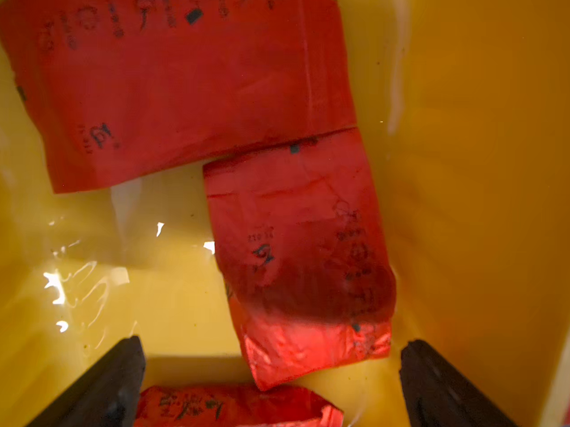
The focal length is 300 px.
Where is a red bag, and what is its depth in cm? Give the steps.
Position in the image: (180, 60)
Edge pixels: (20, 95), (342, 31)
Span in pixels = sqrt((342 - 20)**2 + (95 - 31)**2) = 328 px
Actual span ~ 9.7 cm
Depth = focal length * actual span / span in pixels = 300 * 9.7 / 328 = 8.9 cm
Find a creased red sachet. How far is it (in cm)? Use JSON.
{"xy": [204, 421], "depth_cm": 11.8}
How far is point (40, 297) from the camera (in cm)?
11.8
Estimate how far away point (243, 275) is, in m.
0.097
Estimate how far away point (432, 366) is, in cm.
7.9
